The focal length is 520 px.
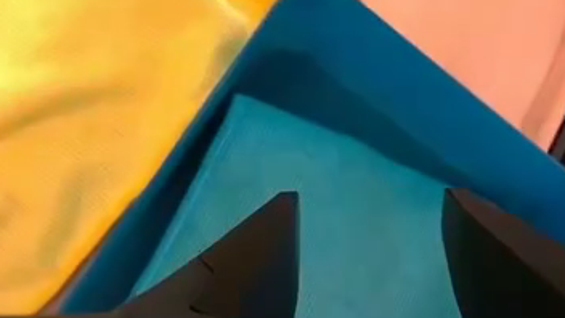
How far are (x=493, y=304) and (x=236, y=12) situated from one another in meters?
0.174

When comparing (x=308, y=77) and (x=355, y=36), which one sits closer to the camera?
(x=355, y=36)

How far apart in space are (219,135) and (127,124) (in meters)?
0.037

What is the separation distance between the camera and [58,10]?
0.671 ft

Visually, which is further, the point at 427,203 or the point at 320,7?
the point at 427,203

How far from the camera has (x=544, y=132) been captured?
26.8 centimetres

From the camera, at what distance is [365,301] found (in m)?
0.243

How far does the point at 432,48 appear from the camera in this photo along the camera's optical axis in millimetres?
252

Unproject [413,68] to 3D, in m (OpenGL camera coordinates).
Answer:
(0.050, 0.035, -0.195)

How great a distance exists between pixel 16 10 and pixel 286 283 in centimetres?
17.1

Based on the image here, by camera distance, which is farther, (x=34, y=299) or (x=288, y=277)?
(x=34, y=299)

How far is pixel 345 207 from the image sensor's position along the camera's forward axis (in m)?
0.240

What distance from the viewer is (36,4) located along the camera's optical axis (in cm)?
20.3

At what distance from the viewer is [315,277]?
0.780 ft

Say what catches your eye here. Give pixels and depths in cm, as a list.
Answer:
- teal towel [333,248]: 23.9 cm
- tray [349,37]: 19.8 cm

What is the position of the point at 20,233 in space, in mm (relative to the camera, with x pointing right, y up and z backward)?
(-102, -29, -212)

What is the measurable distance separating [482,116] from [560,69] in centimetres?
10.5

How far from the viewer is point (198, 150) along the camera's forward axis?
0.737 ft
